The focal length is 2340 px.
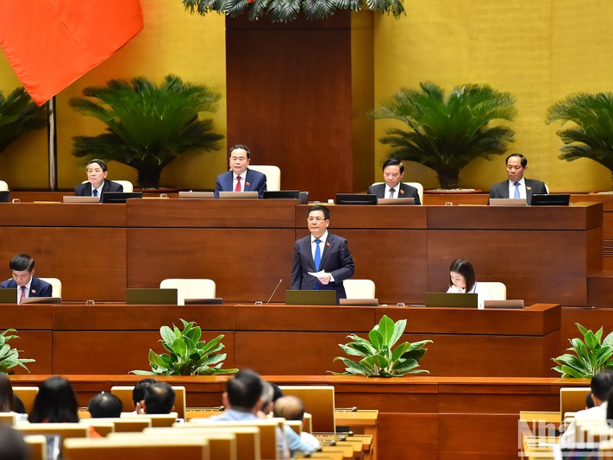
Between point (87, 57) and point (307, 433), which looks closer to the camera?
point (307, 433)

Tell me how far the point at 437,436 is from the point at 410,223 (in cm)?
520

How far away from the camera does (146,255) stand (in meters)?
21.0

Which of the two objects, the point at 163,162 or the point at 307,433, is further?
the point at 163,162

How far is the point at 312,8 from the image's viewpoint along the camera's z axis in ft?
80.1

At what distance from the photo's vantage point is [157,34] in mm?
28897

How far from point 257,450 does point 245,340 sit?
29.4 feet

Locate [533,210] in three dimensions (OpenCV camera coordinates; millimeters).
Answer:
(1934, -169, 19915)

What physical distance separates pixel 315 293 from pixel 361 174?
348 inches

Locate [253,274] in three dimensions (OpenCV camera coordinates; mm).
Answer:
(-466, 397, 20705)

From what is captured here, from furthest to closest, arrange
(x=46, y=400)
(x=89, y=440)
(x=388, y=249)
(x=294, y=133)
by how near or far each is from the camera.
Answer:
(x=294, y=133) > (x=388, y=249) > (x=46, y=400) > (x=89, y=440)

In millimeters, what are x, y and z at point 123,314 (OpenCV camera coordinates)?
(-1431, 661, 18286)

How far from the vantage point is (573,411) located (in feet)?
44.4

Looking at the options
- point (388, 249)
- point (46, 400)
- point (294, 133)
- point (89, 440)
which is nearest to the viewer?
point (89, 440)

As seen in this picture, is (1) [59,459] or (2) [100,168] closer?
(1) [59,459]

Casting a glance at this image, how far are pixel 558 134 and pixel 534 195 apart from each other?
203 inches

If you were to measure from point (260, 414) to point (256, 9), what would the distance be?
1448cm

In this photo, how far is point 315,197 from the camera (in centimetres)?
2561

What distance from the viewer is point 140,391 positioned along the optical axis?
40.2 feet

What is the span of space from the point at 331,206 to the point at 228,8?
4.91m

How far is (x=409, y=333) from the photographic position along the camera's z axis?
17732mm

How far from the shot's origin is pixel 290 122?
25.7m

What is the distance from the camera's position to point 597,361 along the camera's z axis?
1544cm
